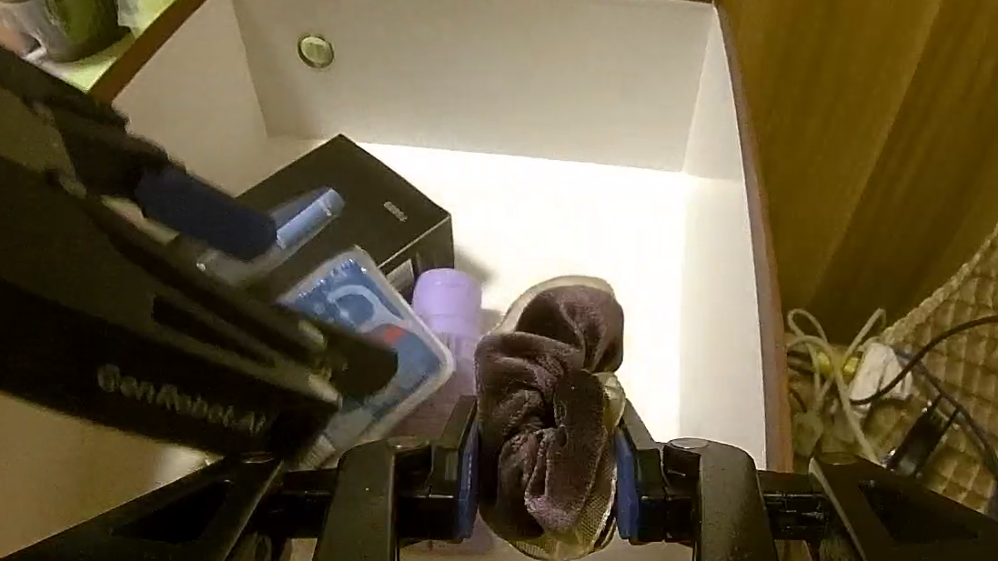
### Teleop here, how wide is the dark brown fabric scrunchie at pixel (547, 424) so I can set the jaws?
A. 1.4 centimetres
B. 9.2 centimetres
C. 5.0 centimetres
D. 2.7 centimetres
D

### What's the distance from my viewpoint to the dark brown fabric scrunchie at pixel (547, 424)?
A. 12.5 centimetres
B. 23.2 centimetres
A

